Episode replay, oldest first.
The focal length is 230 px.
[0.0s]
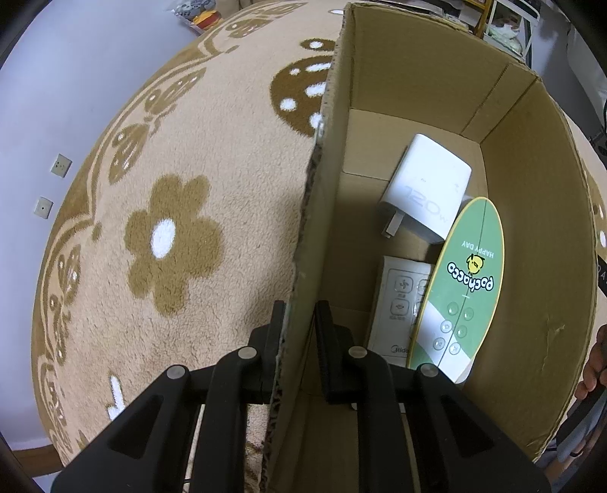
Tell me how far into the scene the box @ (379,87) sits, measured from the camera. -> 14.4 centimeters.
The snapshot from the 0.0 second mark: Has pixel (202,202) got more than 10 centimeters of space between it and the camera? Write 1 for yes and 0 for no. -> 1
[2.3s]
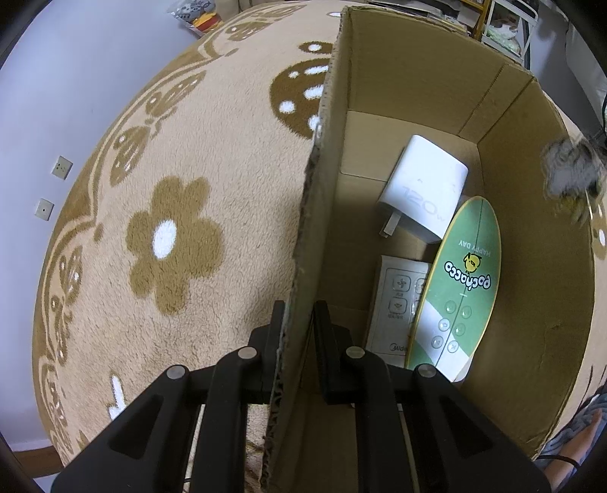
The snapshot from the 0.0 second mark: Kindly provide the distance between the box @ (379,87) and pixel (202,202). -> 17.1 centimeters.
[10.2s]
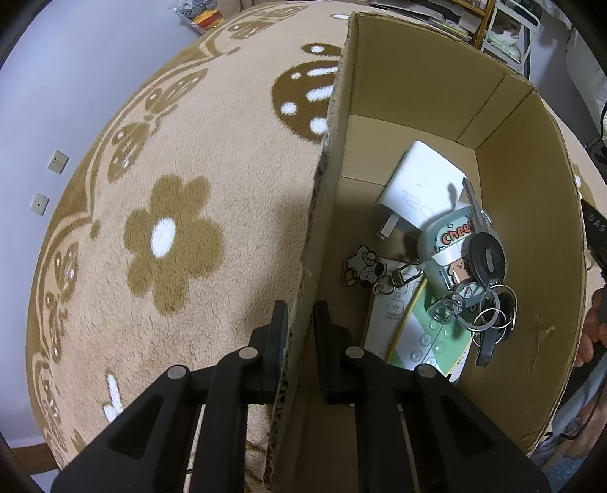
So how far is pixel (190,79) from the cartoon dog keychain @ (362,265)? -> 32.4 centimeters.
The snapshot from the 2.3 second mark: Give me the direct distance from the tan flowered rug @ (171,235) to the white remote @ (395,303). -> 18.4 centimeters.
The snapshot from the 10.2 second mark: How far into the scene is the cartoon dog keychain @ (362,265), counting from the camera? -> 15.7 centimeters.
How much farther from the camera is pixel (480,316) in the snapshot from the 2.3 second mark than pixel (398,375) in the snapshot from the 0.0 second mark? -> 4.7 centimeters.
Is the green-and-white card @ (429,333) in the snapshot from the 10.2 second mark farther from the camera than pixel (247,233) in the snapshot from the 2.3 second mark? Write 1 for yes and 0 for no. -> 0
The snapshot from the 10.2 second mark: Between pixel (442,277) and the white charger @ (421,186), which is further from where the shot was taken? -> The white charger @ (421,186).
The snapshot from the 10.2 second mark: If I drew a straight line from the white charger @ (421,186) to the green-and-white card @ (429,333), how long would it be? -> 9.9 centimeters.
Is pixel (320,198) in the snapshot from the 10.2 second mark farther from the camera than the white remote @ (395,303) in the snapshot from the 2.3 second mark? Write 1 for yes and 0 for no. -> 0
